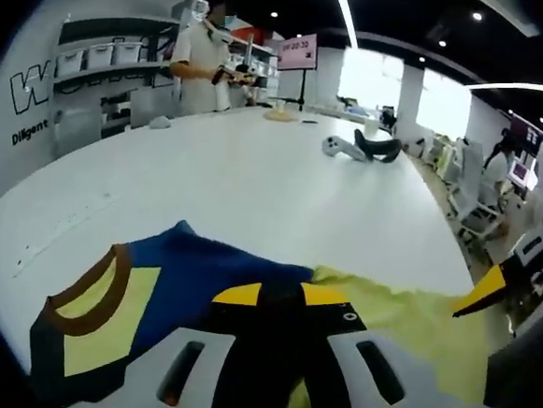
Of the point at (274, 53) and the point at (278, 116), which sits deeper in the scene?
=> the point at (274, 53)
Which one is closer up, the point at (435, 158) or the point at (424, 255)?
=> the point at (424, 255)
Give me the range from the camera to the point at (160, 80).
=> approximately 2.079 metres
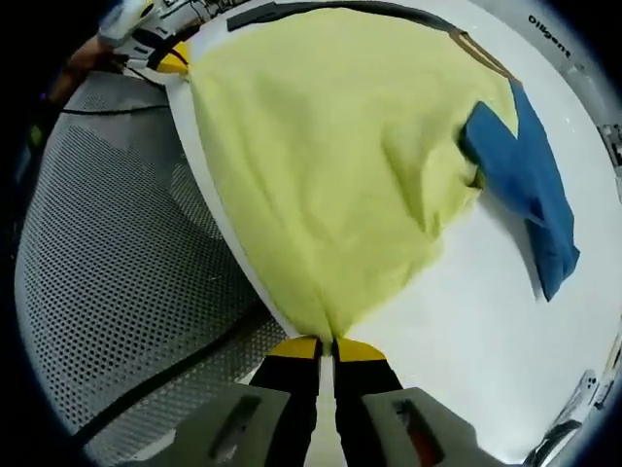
Give me the range from the camera to the point at (409, 104).
=> approximately 0.123 metres
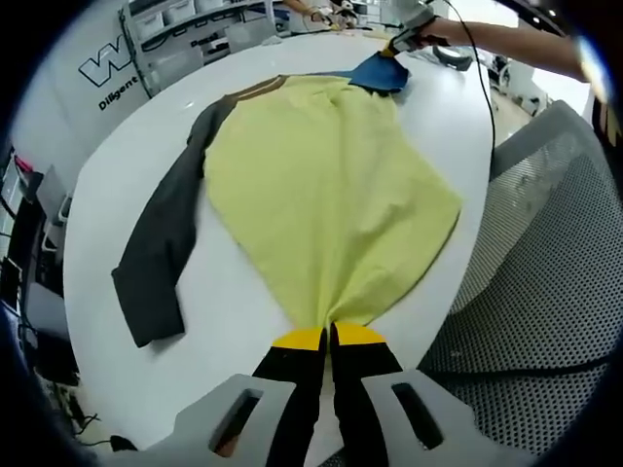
Give me the range from the camera to the point at (458, 96).
=> approximately 0.301 metres
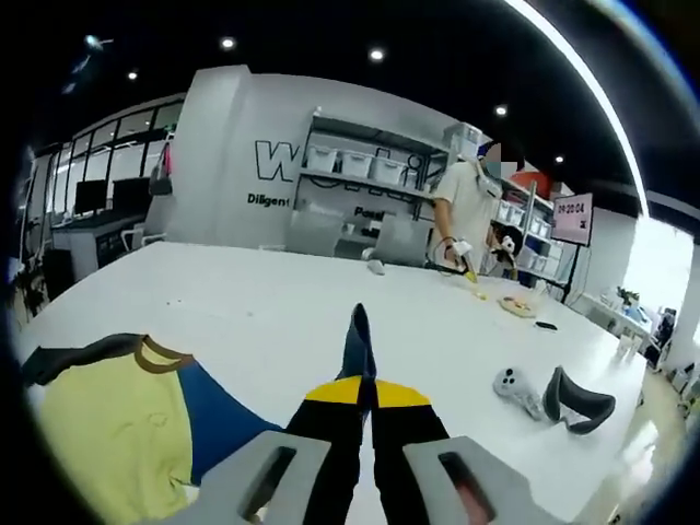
Give me the range from the camera to the point at (312, 196).
=> approximately 2.544 metres
